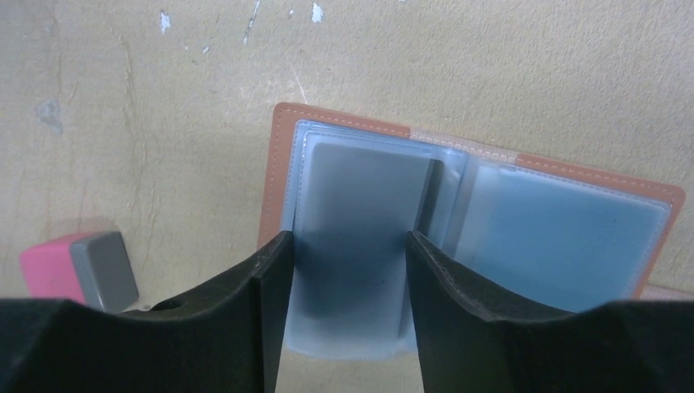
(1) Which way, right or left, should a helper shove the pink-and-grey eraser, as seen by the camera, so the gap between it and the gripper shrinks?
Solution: right
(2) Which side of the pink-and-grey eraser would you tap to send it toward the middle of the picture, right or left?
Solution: left
